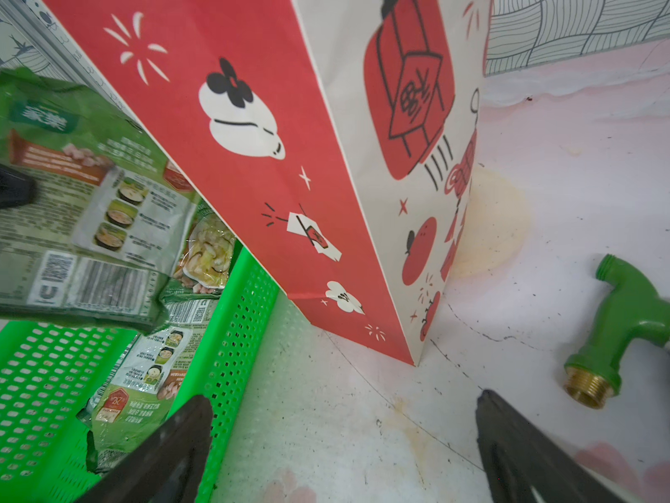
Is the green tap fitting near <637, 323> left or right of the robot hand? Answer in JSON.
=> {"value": "right"}
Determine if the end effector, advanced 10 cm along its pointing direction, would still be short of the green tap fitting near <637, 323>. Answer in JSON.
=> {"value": false}
